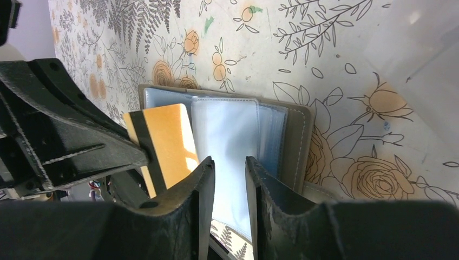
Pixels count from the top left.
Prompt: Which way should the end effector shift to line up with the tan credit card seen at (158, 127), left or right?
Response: Left.

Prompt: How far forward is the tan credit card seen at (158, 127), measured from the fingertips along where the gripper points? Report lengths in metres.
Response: 0.033 metres.

